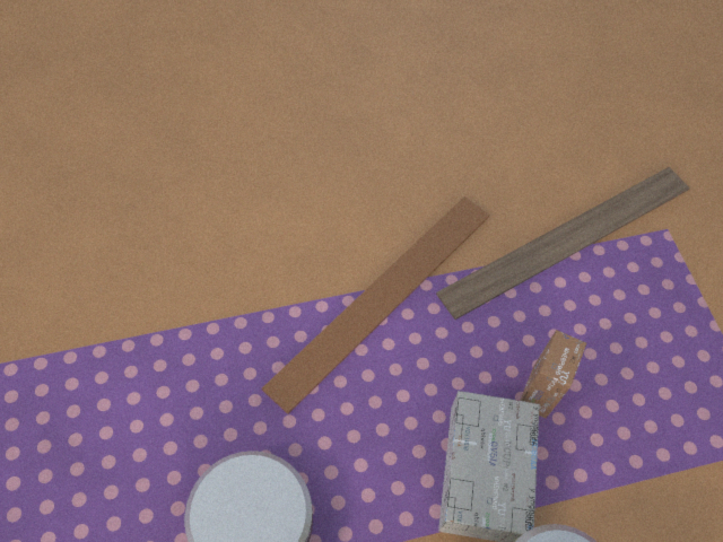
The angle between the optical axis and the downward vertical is 29°.
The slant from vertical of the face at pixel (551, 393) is 0°.
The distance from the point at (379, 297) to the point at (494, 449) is 16 cm.
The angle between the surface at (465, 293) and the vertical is 90°.
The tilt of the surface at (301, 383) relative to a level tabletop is 0°.
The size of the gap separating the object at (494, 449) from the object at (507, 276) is 7 cm.
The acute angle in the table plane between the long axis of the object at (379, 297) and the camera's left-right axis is 47°.
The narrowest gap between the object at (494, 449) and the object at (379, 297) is 9 cm.
